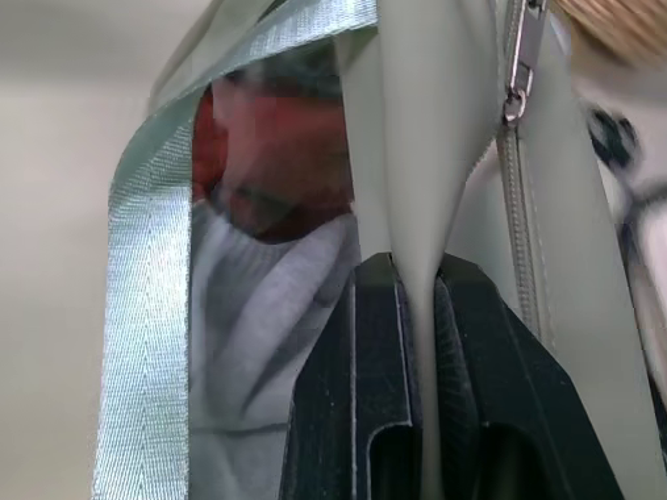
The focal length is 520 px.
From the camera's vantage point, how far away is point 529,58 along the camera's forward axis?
0.113 m

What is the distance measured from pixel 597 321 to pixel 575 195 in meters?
0.027

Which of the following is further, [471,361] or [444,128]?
[444,128]

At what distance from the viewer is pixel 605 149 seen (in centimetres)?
44.0

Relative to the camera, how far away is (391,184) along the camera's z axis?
0.089m

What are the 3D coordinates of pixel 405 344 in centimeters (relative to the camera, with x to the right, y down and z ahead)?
(0.9, 1.2, 6.7)

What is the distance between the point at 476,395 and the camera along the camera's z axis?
0.199 ft

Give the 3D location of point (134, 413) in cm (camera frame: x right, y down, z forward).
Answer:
(-4.3, 3.5, 11.4)

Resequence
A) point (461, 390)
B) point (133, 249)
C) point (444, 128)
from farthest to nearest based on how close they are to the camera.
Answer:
point (133, 249), point (444, 128), point (461, 390)

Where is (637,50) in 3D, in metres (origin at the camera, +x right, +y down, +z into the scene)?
(0.259, -0.170, 0.429)

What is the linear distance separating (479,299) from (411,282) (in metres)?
0.011

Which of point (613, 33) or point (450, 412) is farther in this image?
point (613, 33)

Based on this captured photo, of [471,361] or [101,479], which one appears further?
[101,479]

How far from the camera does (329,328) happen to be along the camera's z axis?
71 millimetres

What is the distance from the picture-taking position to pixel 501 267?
0.327ft

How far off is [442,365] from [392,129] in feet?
0.139

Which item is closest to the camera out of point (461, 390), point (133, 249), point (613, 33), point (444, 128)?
point (461, 390)

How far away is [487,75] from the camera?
101mm

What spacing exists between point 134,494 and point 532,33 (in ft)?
0.429

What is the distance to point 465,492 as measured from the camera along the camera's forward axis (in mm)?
63

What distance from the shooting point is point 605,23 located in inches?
16.68

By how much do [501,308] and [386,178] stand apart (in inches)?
1.26
